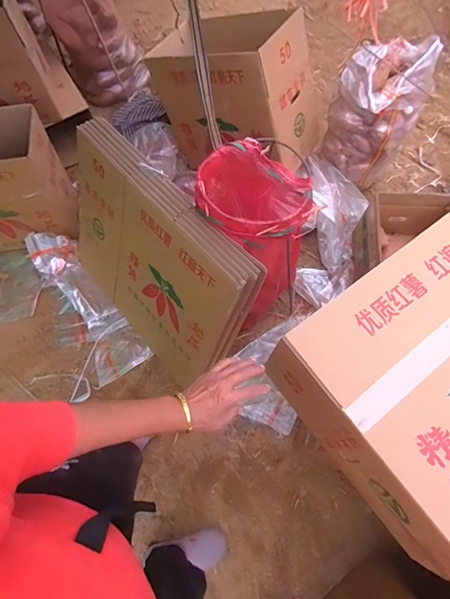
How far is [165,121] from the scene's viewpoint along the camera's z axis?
1.567m

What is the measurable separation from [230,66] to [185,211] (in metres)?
0.495

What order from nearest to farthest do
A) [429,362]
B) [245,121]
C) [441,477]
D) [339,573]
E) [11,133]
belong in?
1. [441,477]
2. [429,362]
3. [339,573]
4. [11,133]
5. [245,121]

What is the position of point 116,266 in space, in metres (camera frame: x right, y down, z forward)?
(-0.398, -0.121, 1.376)

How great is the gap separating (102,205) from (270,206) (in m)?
0.599

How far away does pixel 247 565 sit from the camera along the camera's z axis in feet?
3.759

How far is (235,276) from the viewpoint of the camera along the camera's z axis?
3.019 feet

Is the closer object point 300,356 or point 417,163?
point 300,356

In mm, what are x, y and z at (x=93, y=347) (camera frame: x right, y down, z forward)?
(-509, 188, 1451)

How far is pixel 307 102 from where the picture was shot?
1.317 meters

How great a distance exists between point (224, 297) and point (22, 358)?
0.972 meters

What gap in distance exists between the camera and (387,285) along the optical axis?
63.1cm

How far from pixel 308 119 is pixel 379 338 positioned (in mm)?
1038

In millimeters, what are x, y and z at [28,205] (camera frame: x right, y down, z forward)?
(-743, -354, 1414)

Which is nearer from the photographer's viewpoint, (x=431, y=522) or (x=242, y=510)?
(x=431, y=522)

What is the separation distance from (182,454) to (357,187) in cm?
122.7

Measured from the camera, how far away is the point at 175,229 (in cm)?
100.2

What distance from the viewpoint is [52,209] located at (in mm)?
1457

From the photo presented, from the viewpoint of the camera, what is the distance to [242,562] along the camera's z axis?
114.8 cm

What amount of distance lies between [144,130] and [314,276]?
3.104 feet

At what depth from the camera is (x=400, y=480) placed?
537 millimetres

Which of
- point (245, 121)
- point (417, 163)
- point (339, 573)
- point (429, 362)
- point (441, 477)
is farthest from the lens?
point (417, 163)

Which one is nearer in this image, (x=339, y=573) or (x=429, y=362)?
(x=429, y=362)
